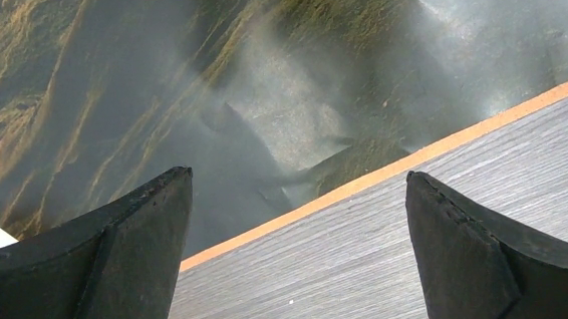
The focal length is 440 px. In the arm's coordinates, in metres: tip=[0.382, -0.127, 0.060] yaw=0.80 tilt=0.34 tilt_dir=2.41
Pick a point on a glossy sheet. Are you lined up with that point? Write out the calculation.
Glossy sheet: pixel (259, 31)
Going straight down, the gripper lands at: (300, 118)
Error right in the image ≈ -0.015 m
Error up in the image ≈ 0.038 m
Image right, in the arm's axes = (cos(yaw), sin(yaw)) = (cos(0.80), sin(0.80)) = (0.697, 0.717)
Image up, in the arm's axes = (-sin(yaw), cos(yaw)) = (-0.717, 0.697)
Move = error right × image right + error up × image up = -0.015 × (0.697, 0.717) + 0.038 × (-0.717, 0.697) = (-0.038, 0.016) m
New position = tip + move = (0.382, -0.127) + (-0.038, 0.016) = (0.344, -0.111) m
Distance to move = √((-0.038)² + 0.016²) = 0.041 m
Lined up (within 0.02 m)? 0.041 ≥ 0.02, so no
